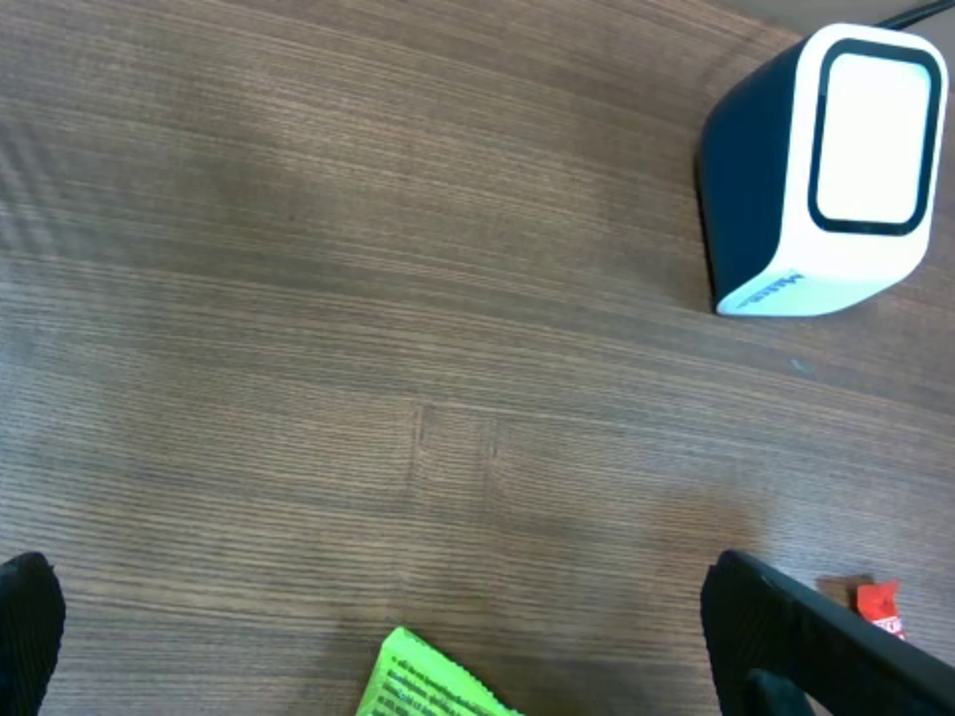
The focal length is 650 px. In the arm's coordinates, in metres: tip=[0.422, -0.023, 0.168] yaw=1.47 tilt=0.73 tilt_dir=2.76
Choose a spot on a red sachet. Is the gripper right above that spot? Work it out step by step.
Red sachet: pixel (876, 595)
Where the gripper would land: (276, 542)
Offset right in the image ≈ 0.309 m
Offset up in the image ≈ -0.029 m
Image right, in the arm's axes = (cos(yaw), sin(yaw)) = (cos(1.47), sin(1.47)) = (0.101, 0.995)
Image up, in the arm's axes = (-sin(yaw), cos(yaw)) = (-0.995, 0.101)
Move = offset right × image right + offset up × image up = 0.309 × (0.101, 0.995) + (-0.029) × (-0.995, 0.101) = (0.060, 0.305) m
Target = tip + move = (0.422, -0.023) + (0.060, 0.305) = (0.482, 0.282) m
Length of the move = √(0.060² + 0.305²) = 0.311 m
Lined up (within 0.02 m)? 0.311 ≥ 0.02, so no
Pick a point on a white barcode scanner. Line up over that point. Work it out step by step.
White barcode scanner: pixel (818, 150)
Where the gripper would land: (276, 542)
Offset right in the image ≈ 0.229 m
Offset up in the image ≈ 0.173 m
Image right, in the arm's axes = (cos(yaw), sin(yaw)) = (cos(1.47), sin(1.47)) = (0.101, 0.995)
Image up, in the arm's axes = (-sin(yaw), cos(yaw)) = (-0.995, 0.101)
Move = offset right × image right + offset up × image up = 0.229 × (0.101, 0.995) + 0.173 × (-0.995, 0.101) = (-0.149, 0.245) m
Target = tip + move = (0.422, -0.023) + (-0.149, 0.245) = (0.273, 0.222) m
Length of the move = √((-0.149)² + 0.245²) = 0.287 m
Lined up to begin with (within 0.02 m)? 0.287 ≥ 0.02, so no
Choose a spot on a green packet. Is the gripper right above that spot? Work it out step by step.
Green packet: pixel (420, 685)
Where the gripper would land: (276, 542)
Offset right in the image ≈ 0.060 m
Offset up in the image ≈ -0.056 m
Image right, in the arm's axes = (cos(yaw), sin(yaw)) = (cos(1.47), sin(1.47)) = (0.101, 0.995)
Image up, in the arm's axes = (-sin(yaw), cos(yaw)) = (-0.995, 0.101)
Move = offset right × image right + offset up × image up = 0.060 × (0.101, 0.995) + (-0.056) × (-0.995, 0.101) = (0.062, 0.054) m
Target = tip + move = (0.422, -0.023) + (0.062, 0.054) = (0.484, 0.031) m
Length of the move = √(0.062² + 0.054²) = 0.082 m
Lined up (within 0.02 m)? 0.082 ≥ 0.02, so no
